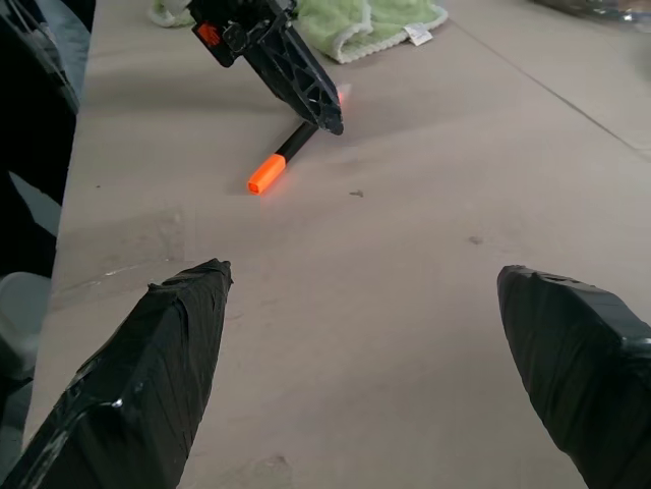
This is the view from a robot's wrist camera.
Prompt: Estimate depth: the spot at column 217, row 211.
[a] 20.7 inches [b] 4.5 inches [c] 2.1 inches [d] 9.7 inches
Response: [d] 9.7 inches

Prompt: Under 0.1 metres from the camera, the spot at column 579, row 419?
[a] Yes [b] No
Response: [a] Yes

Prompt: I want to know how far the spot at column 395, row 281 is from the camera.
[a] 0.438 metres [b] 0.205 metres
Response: [b] 0.205 metres

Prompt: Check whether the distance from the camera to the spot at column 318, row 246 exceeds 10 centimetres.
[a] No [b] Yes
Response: [b] Yes

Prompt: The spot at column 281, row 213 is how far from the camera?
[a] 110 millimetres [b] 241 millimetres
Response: [b] 241 millimetres

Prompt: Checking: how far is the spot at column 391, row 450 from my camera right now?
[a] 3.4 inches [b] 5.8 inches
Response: [b] 5.8 inches

